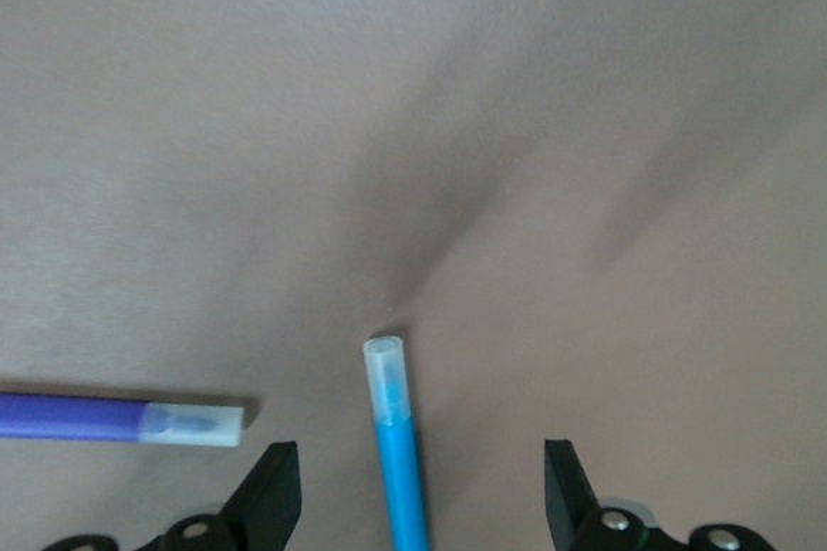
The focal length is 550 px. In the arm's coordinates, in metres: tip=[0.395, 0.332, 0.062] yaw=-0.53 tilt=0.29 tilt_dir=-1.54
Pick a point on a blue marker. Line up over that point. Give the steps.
Blue marker: at (398, 466)
Where the gripper would land: (405, 357)
Gap right in the image ≈ -0.006 m
Gap up in the image ≈ -0.050 m
Image right, in the arm's axes = (cos(yaw), sin(yaw)) = (cos(-0.53), sin(-0.53)) = (0.863, -0.506)
Image up, in the arm's axes = (-sin(yaw), cos(yaw)) = (0.506, 0.863)
Move = gap right × image right + gap up × image up = -0.006 × (0.863, -0.506) + (-0.050) × (0.506, 0.863) = (-0.030, -0.040) m
New position = tip + move = (0.395, 0.332) + (-0.030, -0.040) = (0.365, 0.292) m
Length of the move = √((-0.030)² + (-0.040)²) = 0.050 m
Already lined up (within 0.02 m)? 0.050 ≥ 0.02, so no
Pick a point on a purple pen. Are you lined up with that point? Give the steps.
Purple pen: at (122, 419)
Where the gripper would land: (405, 357)
Gap right in the image ≈ -0.105 m
Gap up in the image ≈ -0.012 m
Image right, in the arm's axes = (cos(yaw), sin(yaw)) = (cos(-0.53), sin(-0.53)) = (0.863, -0.506)
Image up, in the arm's axes = (-sin(yaw), cos(yaw)) = (0.506, 0.863)
Move = gap right × image right + gap up × image up = -0.105 × (0.863, -0.506) + (-0.012) × (0.506, 0.863) = (-0.097, 0.043) m
New position = tip + move = (0.395, 0.332) + (-0.097, 0.043) = (0.298, 0.375) m
Length of the move = √((-0.097)² + 0.043²) = 0.106 m
Lined up (within 0.02 m)? 0.106 ≥ 0.02, so no
